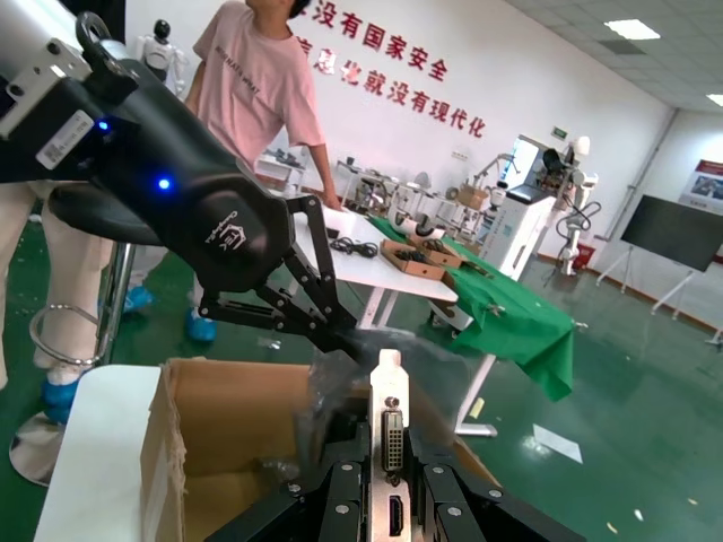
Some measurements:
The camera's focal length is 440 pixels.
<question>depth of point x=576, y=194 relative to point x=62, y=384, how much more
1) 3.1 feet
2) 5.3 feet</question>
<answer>2) 5.3 feet</answer>
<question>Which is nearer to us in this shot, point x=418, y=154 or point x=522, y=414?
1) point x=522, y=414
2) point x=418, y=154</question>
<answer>1) point x=522, y=414</answer>
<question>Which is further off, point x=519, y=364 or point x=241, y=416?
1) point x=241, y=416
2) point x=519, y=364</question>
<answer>2) point x=519, y=364</answer>
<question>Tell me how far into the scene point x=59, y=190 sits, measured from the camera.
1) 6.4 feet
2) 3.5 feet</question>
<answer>2) 3.5 feet</answer>
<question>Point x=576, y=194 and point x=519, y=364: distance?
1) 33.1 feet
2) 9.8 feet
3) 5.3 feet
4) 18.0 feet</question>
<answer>3) 5.3 feet</answer>
